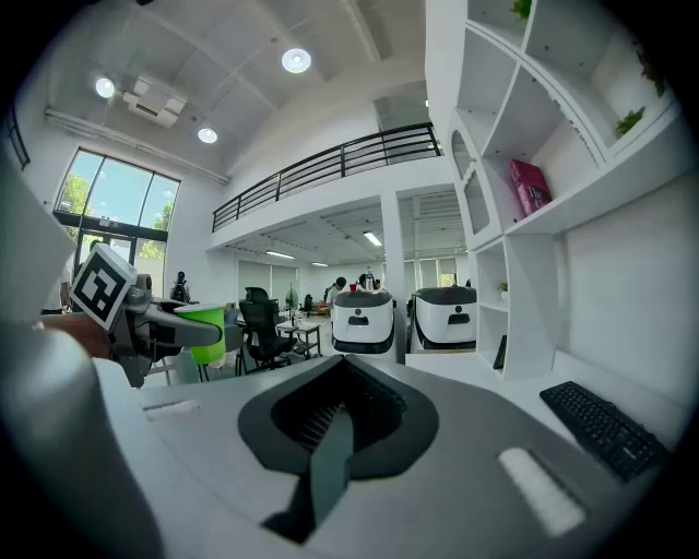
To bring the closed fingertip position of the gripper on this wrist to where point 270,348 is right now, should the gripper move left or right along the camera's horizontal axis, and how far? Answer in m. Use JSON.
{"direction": "left", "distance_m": 0.854}

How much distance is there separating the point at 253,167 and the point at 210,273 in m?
3.158

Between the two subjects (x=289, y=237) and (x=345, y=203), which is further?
(x=289, y=237)

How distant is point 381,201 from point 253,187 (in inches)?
125.76

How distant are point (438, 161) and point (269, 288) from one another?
6.263m

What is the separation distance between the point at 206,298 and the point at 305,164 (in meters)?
4.315

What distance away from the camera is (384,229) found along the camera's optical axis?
6.616 feet

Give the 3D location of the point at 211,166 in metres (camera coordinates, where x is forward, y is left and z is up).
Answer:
(3.535, 4.051, 3.249)

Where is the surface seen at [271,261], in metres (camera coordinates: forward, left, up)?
(5.855, 2.856, 0.533)

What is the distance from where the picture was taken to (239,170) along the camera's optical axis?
12.254 ft

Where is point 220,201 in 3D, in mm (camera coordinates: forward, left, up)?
(4077, 3909, 2277)

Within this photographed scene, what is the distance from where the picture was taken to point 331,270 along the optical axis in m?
6.213

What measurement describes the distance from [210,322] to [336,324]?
1.245 meters

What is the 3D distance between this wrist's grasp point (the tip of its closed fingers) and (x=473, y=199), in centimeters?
83.2

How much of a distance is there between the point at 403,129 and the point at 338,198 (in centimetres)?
162.6

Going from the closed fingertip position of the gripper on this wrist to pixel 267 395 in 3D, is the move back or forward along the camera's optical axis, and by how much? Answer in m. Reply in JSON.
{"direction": "back", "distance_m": 0.049}

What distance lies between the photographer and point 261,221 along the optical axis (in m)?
2.970

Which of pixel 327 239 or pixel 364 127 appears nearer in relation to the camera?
pixel 364 127

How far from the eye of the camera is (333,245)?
474.1 cm

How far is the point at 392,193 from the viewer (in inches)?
78.44

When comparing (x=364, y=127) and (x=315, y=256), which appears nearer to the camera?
(x=364, y=127)

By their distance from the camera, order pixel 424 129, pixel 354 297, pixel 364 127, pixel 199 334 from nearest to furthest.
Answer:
pixel 199 334 < pixel 354 297 < pixel 424 129 < pixel 364 127

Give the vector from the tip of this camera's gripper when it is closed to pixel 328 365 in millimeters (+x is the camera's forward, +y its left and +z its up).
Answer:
(-13, 5, -2)

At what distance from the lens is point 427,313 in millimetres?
1188

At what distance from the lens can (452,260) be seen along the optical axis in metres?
5.002

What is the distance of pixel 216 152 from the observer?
11.719ft

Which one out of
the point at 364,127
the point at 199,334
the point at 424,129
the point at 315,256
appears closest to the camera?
the point at 199,334
